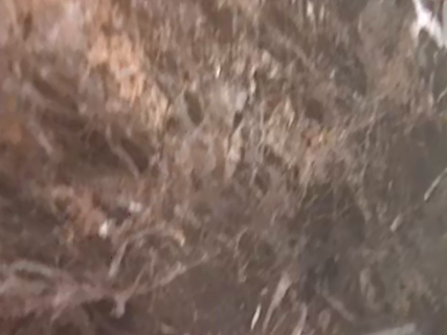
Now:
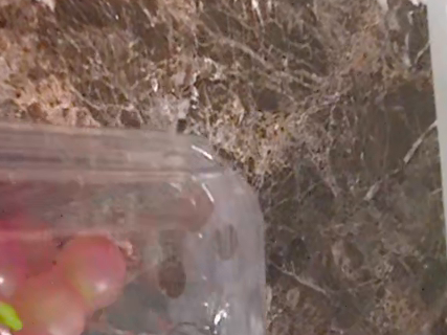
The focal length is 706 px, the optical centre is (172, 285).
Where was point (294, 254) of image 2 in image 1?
[328, 274]
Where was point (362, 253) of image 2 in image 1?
[385, 285]
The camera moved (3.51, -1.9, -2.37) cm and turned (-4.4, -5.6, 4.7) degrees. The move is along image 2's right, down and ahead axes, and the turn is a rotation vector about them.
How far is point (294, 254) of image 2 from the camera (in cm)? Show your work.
In image 1: (328, 274)
Lens distortion: small
Without the rotation = (328, 274) rotated by (4.4, 5.6, -4.7) degrees = (399, 203)
Parallax in x = 399 − 294 = 105 px
Pixels from centre = 399 − 172 = 227 px
Depth = (focal length × move right − pixels from centre × move ahead) ÷ parallax = (706 × 3.51 − 227 × (-2.37)) ÷ 105 = (2478.06 − (-537.99)) ÷ 105 = 3016.05 ÷ 105 = 28.7 cm
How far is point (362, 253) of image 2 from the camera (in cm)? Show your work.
In image 1: (385, 285)
Lens distortion: small
Without the rotation = (385, 285) rotated by (4.4, 5.6, -4.7) degrees = (461, 209)
Parallax in x = 461 − 362 = 99 px
Pixels from centre = 461 − 172 = 289 px
Depth = (focal length × move right − pixels from centre × move ahead) ÷ parallax = (706 × 3.51 − 289 × (-2.37)) ÷ 99 = (2478.06 − (-684.93)) ÷ 99 = 3162.99 ÷ 99 = 31.9 cm
